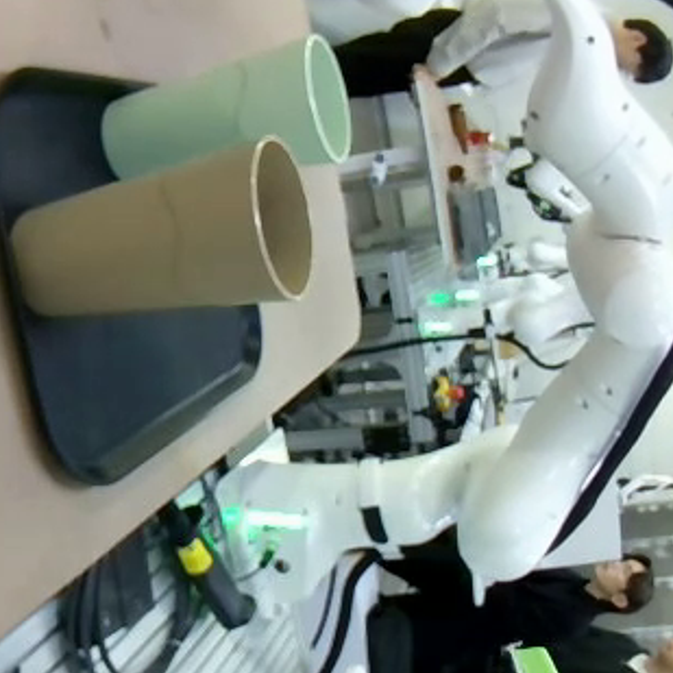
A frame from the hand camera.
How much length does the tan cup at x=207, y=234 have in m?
0.167
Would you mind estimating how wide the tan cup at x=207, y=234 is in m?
0.069
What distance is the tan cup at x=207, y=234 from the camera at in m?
0.375
